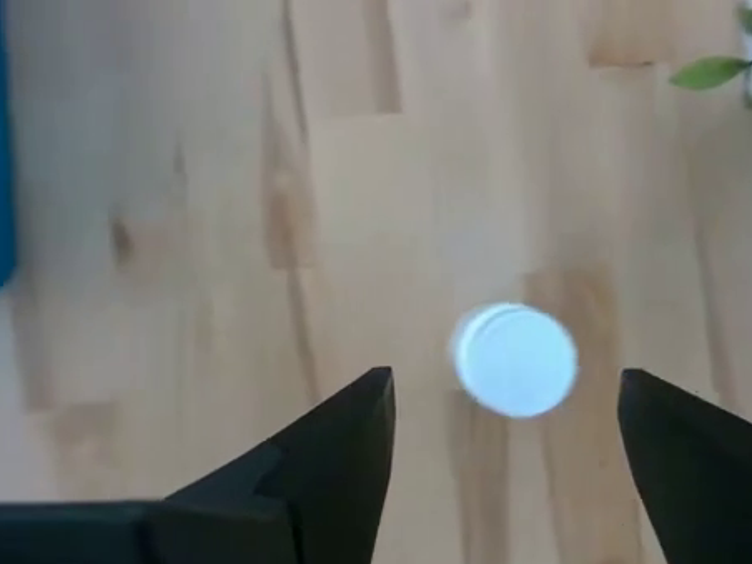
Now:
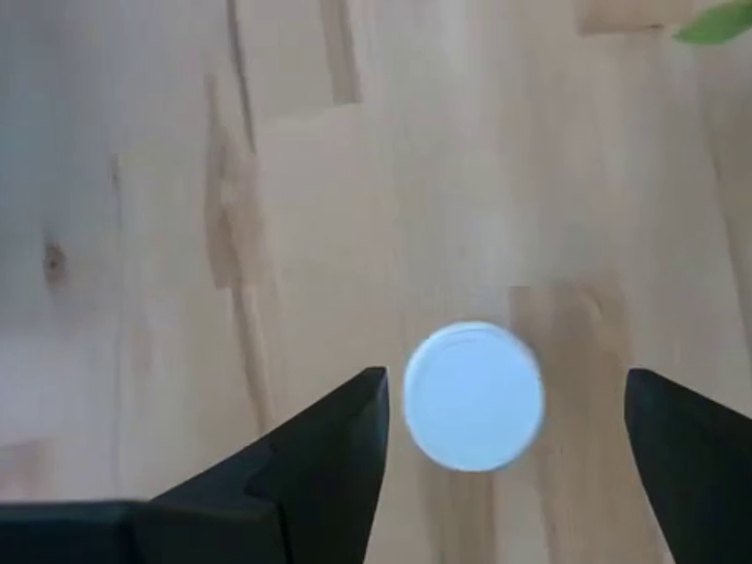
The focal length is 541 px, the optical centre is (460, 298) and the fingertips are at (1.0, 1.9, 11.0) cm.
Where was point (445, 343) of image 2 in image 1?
[498, 319]
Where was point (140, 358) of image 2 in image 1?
[203, 328]
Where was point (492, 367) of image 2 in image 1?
[533, 341]
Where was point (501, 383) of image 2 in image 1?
[538, 355]
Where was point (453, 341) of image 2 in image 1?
[506, 318]
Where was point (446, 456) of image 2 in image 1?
[500, 403]
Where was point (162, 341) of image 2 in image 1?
[222, 314]
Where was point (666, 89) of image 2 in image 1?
[653, 117]
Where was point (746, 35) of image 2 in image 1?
[722, 86]
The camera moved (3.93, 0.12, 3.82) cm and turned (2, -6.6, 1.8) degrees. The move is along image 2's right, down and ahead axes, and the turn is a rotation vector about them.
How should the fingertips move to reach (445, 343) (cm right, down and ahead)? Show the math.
Same point in image 1: (498, 319)
Lens distortion: small
Corrected for the turn = (498, 319) rotated by (-2, 6.6, -1.8) degrees = (563, 336)
Shift in x = 563 - 445 = 118 px
Pixels from centre = 563 - 460 = 103 px
Depth = (focal length × move right - pixels from centre × move ahead) / shift = (541 × 3.93 - 103 × 3.82) / 118 = (2126.13 - 393.46) / 118 = 1732.67 / 118 = 14.7 cm
Right of the camera = (x - centre x) × depth / focal length = (445 - 460) × 14.7 / 541 = -0.4 cm
Down from the camera = (y - centre y) × depth / focal length = (343 - 298) × 14.7 / 541 = 1.2 cm
From the fingertips = (right, down, depth) - fingertips = (-0.4, 1.2, 14.7) - (1.0, 1.9, 11.0) = (-1.4, -0.7, 3.7) cm
Would the fingertips close on that exact spot? no
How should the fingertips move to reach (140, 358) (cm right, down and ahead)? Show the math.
Same point in image 1: (203, 328)
Lens distortion: small
Corrected for the turn = (203, 328) rotated by (-2, 6.6, -1.8) degrees = (276, 352)
Shift in x = 276 - 140 = 136 px
Pixels from centre = 276 - 460 = -184 px
Depth = (focal length × move right - pixels from centre × move ahead) / shift = (541 × 3.93 - (-184) × 3.82) / 136 = (2126.13 - (-702.88)) / 136 = 2829.01 / 136 = 20.8 cm
Right of the camera = (x - centre x) × depth / focal length = (140 - 460) × 20.8 / 541 = -12.3 cm
Down from the camera = (y - centre y) × depth / focal length = (358 - 298) × 20.8 / 541 = 2.3 cm
From the fingertips = (right, down, depth) - fingertips = (-12.3, 2.3, 20.8) - (1.0, 1.9, 11.0) = (-13.3, 0.4, 9.8) cm
Would the fingertips close on that exact spot? no
